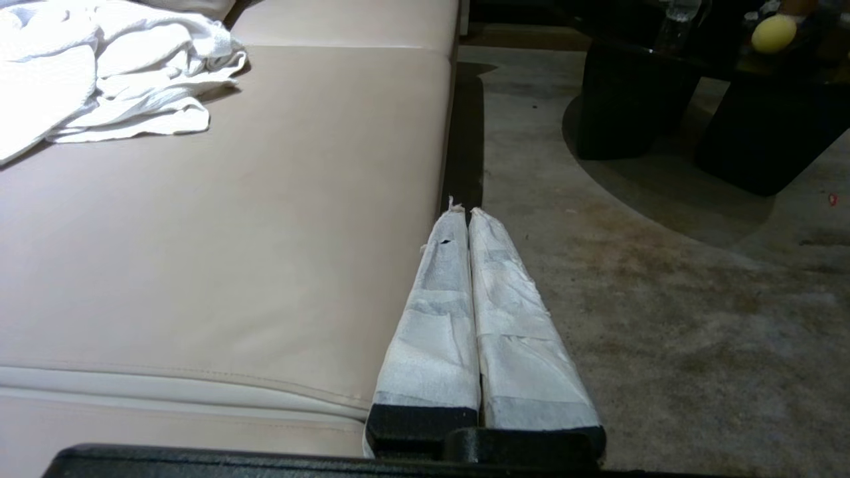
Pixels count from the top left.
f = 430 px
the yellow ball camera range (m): 0.82
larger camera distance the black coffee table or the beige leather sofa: black coffee table
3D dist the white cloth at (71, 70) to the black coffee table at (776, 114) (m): 1.48
